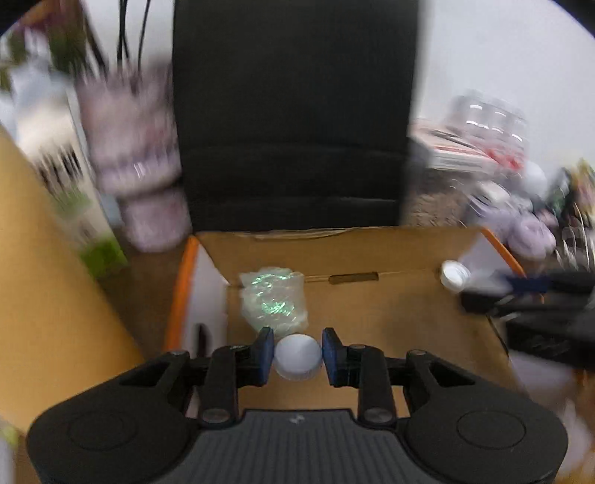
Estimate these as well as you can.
Looking at this photo, is the crumpled plastic bag near x=273, y=302 or the open cardboard box near x=391, y=317 farther from where the picture was taken?

the open cardboard box

Do you think the surface at x=199, y=91 or the white cap near x=297, y=356 is closer to the camera?

the white cap near x=297, y=356

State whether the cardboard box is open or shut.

The cardboard box is open.

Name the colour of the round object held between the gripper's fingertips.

White

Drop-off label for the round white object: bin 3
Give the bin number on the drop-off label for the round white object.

Bin 3

depth of the surface at x=379, y=126

approx. 10.0 inches

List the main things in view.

A gripper, a cardboard box, a crumpled clear plastic bag, two round white objects, a black upright panel, pink containers and clear bottles

